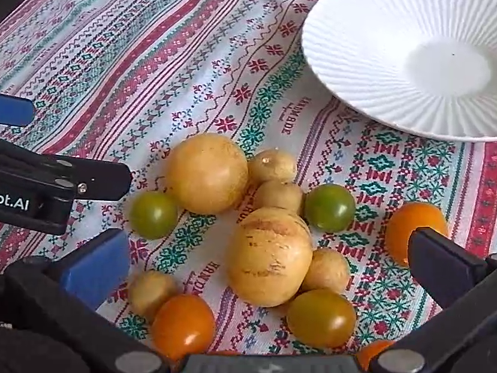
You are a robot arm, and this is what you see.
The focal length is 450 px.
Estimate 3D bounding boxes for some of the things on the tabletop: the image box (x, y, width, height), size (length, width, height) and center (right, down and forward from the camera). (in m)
- green tomato: [287, 290, 70, 59]; [0.030, 0.024, 0.021]; [0.034, 0.066, 0.203] m
- yellow potato: [226, 207, 86, 100]; [0.041, 0.034, 0.043]; [0.012, 0.040, 0.214] m
- yellow potato: [301, 248, 50, 46]; [0.021, 0.019, 0.017]; [0.039, 0.045, 0.219] m
- green tomato: [128, 191, 51, 49]; [0.026, 0.022, 0.022]; [-0.055, 0.019, 0.261] m
- yellow potato: [164, 133, 85, 82]; [0.049, 0.035, 0.031]; [-0.023, -0.004, 0.264] m
- yellow potato: [249, 149, 48, 35]; [0.026, 0.017, 0.015]; [0.016, -0.009, 0.266] m

